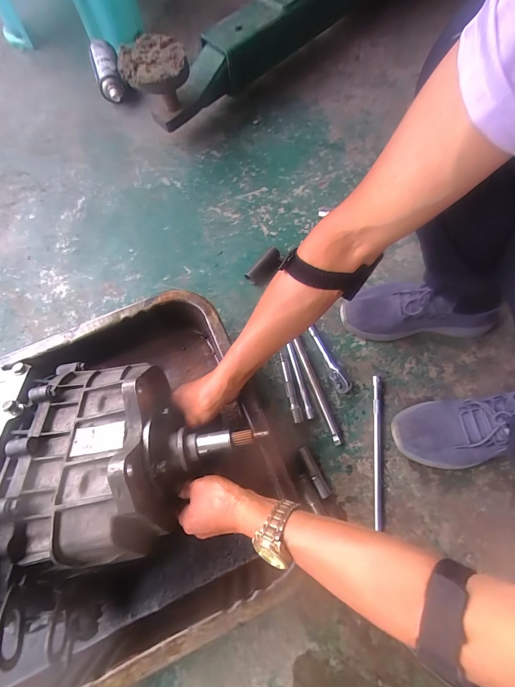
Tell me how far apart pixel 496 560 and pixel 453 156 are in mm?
556

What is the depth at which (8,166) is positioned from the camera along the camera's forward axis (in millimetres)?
702

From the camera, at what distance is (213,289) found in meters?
0.62

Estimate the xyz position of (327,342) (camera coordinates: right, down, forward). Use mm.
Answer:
(128, -2, 583)

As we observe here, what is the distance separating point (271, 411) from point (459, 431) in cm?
28.8

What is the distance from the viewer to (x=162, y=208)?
0.67 m

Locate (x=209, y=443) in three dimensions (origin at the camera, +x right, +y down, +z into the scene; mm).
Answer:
(-62, 128, 411)

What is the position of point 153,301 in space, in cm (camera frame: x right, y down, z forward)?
(-16.2, -6.6, 49.9)

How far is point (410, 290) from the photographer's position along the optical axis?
21.08 inches

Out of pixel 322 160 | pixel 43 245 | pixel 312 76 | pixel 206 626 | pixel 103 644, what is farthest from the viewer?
pixel 312 76

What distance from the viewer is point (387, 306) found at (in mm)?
545

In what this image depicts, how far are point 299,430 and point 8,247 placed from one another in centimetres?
67.3

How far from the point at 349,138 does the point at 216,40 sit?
0.34m

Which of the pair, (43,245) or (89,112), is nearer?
(43,245)

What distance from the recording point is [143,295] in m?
0.62

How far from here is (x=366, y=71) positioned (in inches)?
31.16

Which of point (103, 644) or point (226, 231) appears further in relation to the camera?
point (226, 231)

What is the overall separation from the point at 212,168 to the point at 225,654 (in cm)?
86.7

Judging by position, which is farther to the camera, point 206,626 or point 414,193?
point 206,626

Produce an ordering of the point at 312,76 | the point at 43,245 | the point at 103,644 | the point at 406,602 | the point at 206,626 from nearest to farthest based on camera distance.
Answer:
the point at 406,602 → the point at 206,626 → the point at 103,644 → the point at 43,245 → the point at 312,76

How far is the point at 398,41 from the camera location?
78.3cm

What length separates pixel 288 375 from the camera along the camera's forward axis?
0.56 meters

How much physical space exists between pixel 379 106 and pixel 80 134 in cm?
68.6
